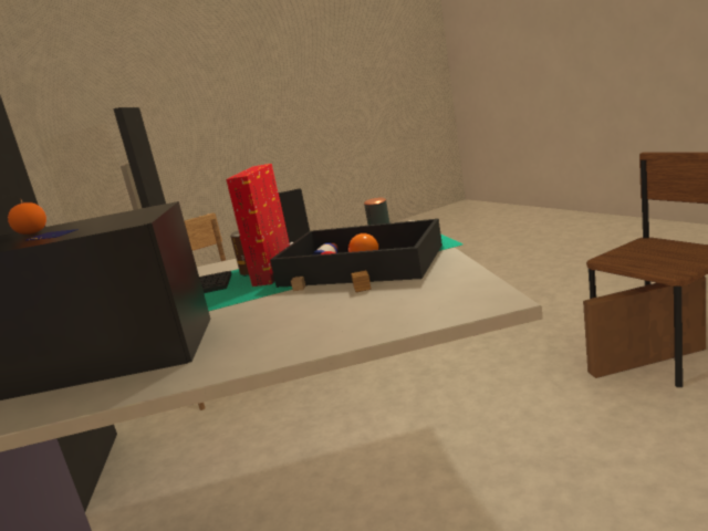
What depth does the camera see the box at (x=258, y=220) at in cm? Round it. Say it as you would aloud.
one hundred forty-four centimetres
From this vantage point, how far off is the surface at (x=402, y=230) in cm? Round it. Say it as you would aloud.
one hundred fifty-six centimetres
Need depth of the surface at (x=3, y=381) from the camera. Measure in cm. Round it. Say it as you would aloud.
one hundred eight centimetres
